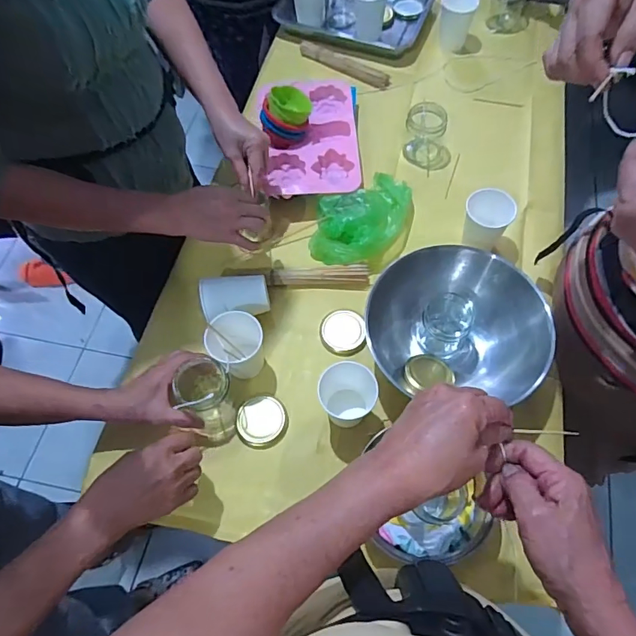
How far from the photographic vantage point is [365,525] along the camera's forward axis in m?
0.311

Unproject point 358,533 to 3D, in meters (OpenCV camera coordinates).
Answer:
(0.028, 0.148, 0.310)

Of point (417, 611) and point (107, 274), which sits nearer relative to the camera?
point (417, 611)

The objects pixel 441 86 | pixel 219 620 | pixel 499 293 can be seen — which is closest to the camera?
pixel 219 620

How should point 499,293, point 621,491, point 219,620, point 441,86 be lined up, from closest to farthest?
point 219,620, point 499,293, point 441,86, point 621,491

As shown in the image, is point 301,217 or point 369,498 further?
point 301,217

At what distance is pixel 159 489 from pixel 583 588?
38.3 cm

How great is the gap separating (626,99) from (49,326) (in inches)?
79.15

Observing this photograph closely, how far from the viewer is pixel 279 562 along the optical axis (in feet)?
0.992

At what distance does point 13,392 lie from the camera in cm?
55.4

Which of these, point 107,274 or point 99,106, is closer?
point 99,106

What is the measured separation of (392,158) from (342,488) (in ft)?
2.170

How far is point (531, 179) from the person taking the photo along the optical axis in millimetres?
789

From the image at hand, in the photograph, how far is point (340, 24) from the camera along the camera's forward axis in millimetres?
985

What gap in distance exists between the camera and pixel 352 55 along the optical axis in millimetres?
931

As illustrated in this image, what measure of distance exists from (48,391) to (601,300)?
2.172 feet

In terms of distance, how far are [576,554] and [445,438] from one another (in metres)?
0.117

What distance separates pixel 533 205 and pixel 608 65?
0.440 meters

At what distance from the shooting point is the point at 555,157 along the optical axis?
2.655ft

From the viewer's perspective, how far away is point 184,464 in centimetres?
49.5

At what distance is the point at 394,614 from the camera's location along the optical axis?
30.3 centimetres

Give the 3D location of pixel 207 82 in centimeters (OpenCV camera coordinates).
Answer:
(-15.3, -32.9, 67.4)

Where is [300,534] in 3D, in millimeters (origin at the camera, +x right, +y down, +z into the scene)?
(-11, 148, 312)
